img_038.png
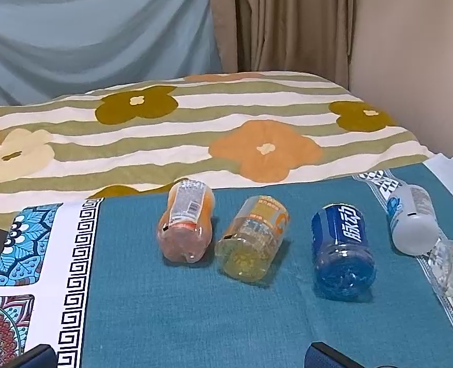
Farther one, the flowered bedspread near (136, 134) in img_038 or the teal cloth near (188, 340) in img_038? Probably the flowered bedspread.
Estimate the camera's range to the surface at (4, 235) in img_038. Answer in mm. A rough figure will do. About 741 millimeters.
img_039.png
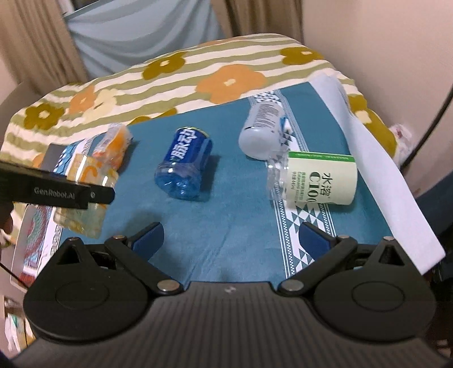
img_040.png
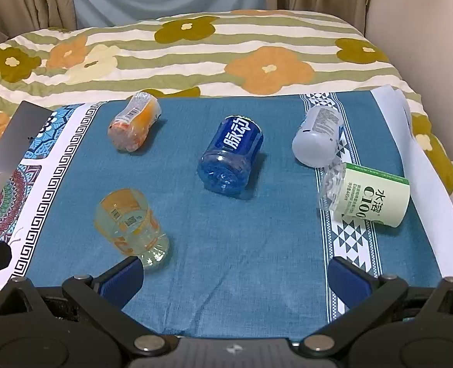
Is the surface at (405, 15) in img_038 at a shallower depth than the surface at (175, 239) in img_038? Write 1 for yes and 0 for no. 0
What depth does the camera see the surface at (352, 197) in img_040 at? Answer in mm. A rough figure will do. Approximately 300 millimeters.
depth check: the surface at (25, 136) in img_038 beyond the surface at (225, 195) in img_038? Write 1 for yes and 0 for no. 1
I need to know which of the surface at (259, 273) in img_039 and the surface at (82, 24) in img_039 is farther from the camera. The surface at (82, 24) in img_039 is deeper.
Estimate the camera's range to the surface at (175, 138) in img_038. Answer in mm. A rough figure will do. 1045 millimeters or so.
